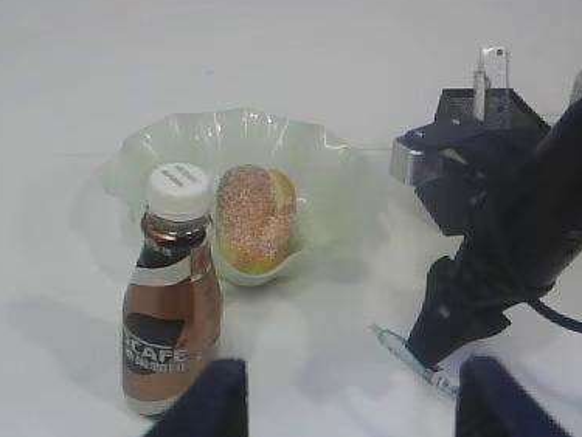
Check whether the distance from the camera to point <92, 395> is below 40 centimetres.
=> no
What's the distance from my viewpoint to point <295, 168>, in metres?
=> 0.684 metres, roughly.
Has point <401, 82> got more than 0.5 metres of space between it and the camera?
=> yes
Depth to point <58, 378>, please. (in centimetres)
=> It's roughly 49.8 centimetres from the lens.
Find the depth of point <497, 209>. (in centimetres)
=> 43.0 centimetres or so.
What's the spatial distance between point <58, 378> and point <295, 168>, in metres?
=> Close to 0.281 metres.
